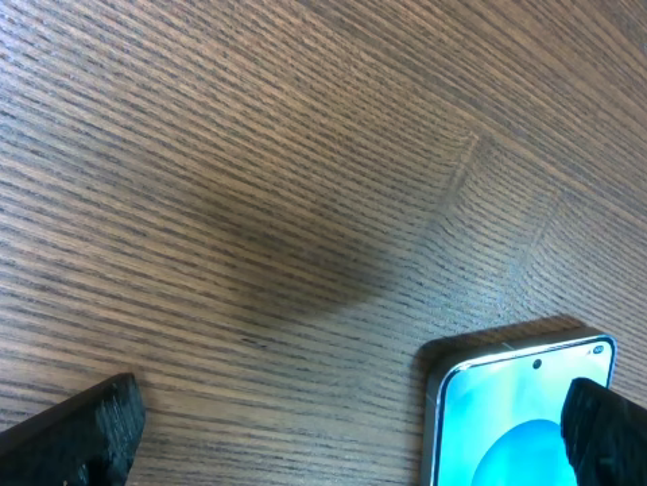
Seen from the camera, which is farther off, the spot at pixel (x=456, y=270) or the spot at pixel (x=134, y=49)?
the spot at pixel (x=456, y=270)
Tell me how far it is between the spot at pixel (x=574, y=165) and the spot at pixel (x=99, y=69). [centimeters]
approx. 12.8 cm
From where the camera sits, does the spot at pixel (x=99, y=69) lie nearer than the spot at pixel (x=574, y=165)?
yep
